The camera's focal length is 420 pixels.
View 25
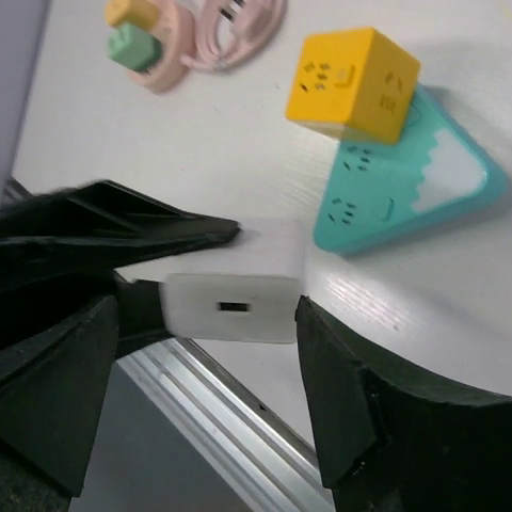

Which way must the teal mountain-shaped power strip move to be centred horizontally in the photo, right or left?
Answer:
Left
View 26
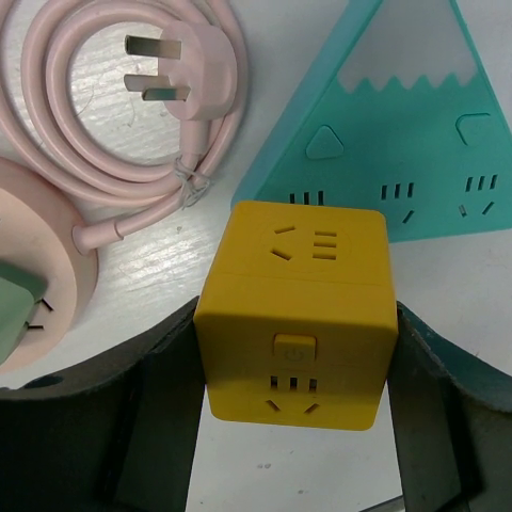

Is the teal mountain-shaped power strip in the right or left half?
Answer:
Right
